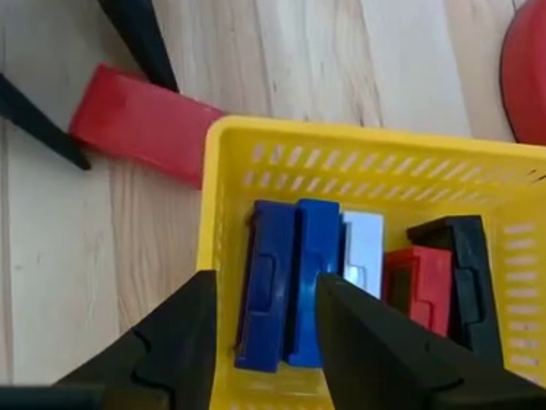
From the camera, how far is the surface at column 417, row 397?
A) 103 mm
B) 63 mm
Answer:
B) 63 mm
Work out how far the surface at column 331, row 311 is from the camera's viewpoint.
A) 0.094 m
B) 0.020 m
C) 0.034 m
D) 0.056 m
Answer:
A) 0.094 m
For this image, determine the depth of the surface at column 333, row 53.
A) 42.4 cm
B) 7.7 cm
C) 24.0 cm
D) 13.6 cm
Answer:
C) 24.0 cm
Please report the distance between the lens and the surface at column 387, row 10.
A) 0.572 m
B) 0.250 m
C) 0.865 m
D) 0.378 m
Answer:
B) 0.250 m
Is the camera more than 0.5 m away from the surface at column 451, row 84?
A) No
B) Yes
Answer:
A) No
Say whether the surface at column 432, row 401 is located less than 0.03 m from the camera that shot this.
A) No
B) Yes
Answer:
A) No
